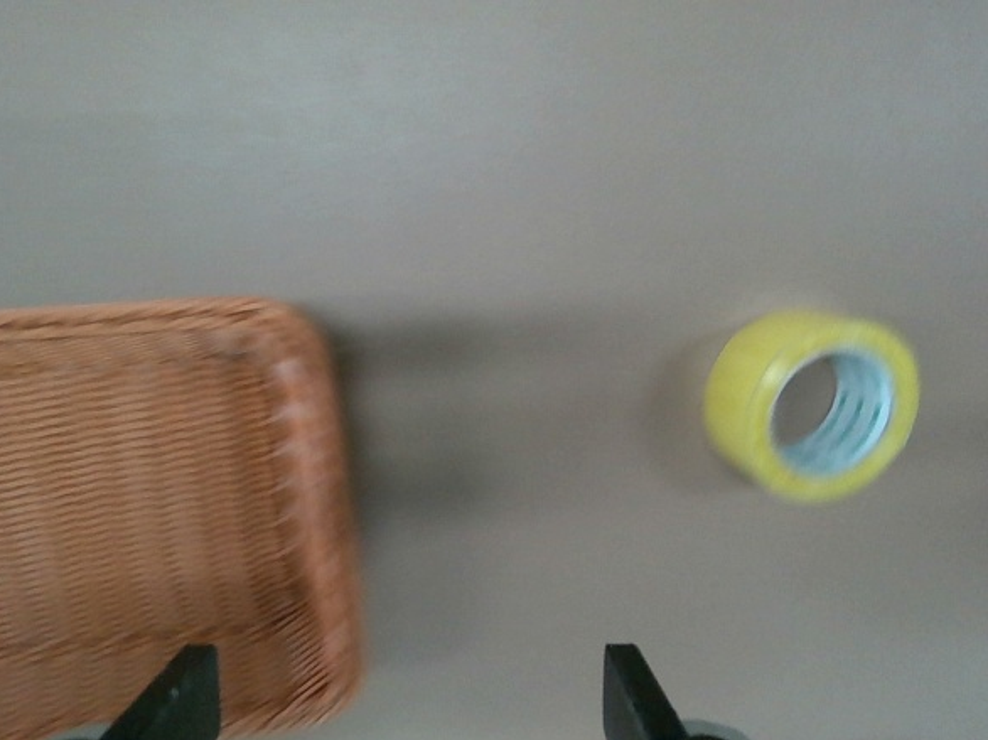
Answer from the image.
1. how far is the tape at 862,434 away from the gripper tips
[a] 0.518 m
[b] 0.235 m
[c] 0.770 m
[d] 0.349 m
d
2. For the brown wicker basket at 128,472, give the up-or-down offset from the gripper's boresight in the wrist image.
0.009 m up.
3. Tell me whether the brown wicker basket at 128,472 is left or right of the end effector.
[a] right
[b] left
b
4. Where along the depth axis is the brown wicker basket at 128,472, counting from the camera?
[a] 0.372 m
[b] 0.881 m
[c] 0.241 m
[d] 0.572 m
a
